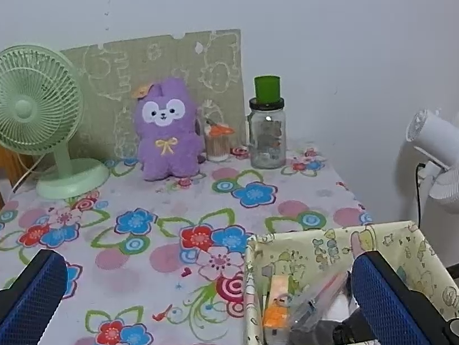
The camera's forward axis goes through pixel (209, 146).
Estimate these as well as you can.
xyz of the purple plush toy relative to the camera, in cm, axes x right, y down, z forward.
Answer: -7.3, -1.7, 70.1
